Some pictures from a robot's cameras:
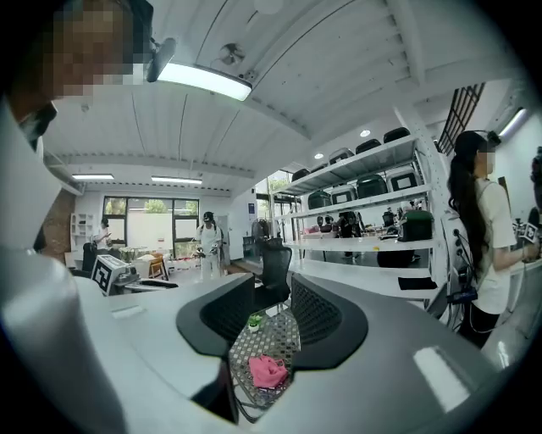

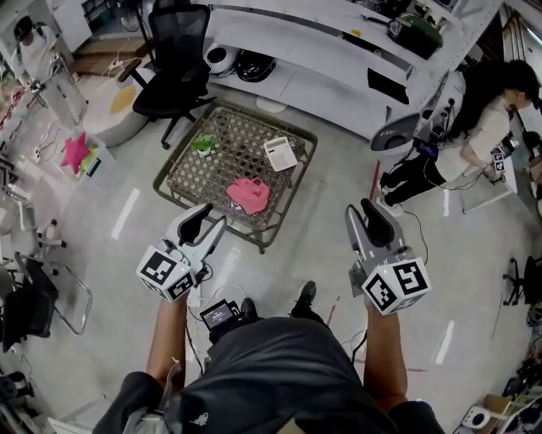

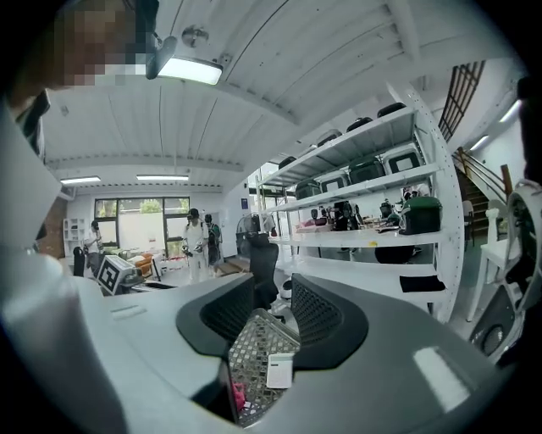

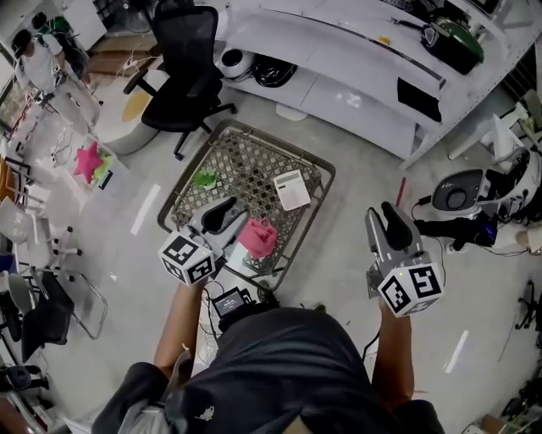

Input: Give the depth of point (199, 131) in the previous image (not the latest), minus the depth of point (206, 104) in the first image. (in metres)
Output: 0.53m
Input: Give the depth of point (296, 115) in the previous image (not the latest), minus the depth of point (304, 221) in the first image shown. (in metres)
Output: -5.75m
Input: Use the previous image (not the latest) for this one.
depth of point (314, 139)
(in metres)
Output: 5.00m
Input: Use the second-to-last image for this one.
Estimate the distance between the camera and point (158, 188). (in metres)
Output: 3.36m
